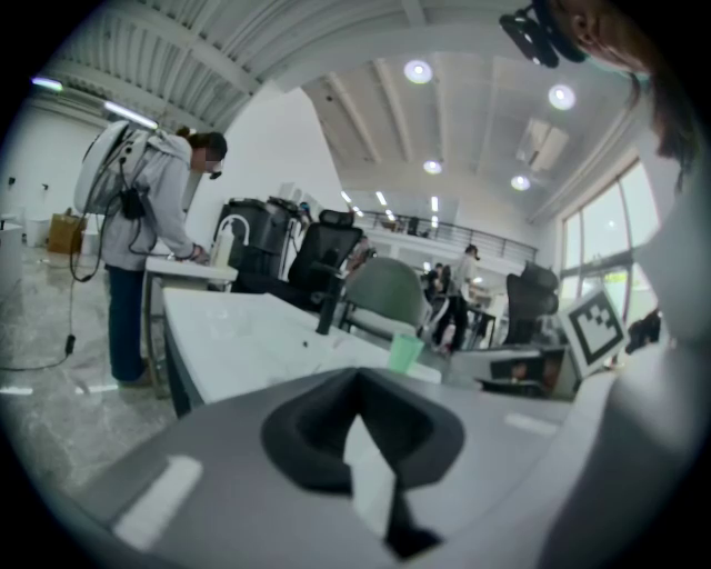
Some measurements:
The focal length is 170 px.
is pixel (x=498, y=219) closer than 2 m to the camera
Write 1 for yes and 0 for no.
Answer:
0
Please report the distance between the lens and pixel (x=321, y=235). In meters, please.
Answer:
The depth is 1.29 m.
Find the distance between pixel (x=491, y=363) and the camera. In meters, please.
Answer:
Looks like 0.12 m.
distance pixel (x=491, y=363) and pixel (x=321, y=235)
In meters, please.
Answer:
The distance is about 1.33 m.
